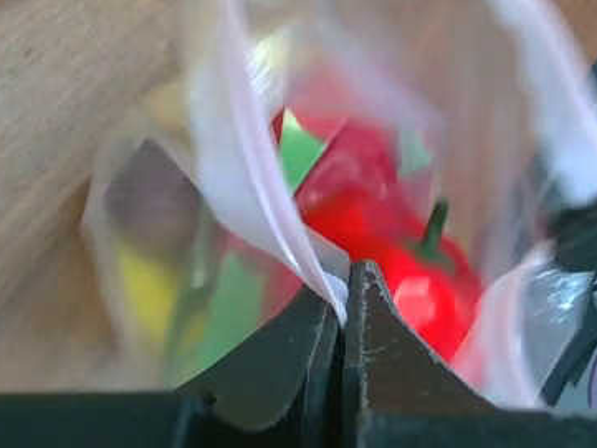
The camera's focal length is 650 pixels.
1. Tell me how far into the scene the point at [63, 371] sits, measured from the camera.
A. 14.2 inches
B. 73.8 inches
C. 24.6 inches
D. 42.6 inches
A
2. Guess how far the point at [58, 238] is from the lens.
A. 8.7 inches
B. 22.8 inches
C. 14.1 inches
C
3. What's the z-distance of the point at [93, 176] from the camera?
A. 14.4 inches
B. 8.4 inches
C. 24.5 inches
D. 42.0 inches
A
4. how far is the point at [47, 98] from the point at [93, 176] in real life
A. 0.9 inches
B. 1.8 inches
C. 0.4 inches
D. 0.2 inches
B
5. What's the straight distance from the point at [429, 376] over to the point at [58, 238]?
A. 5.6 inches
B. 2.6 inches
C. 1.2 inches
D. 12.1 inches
D
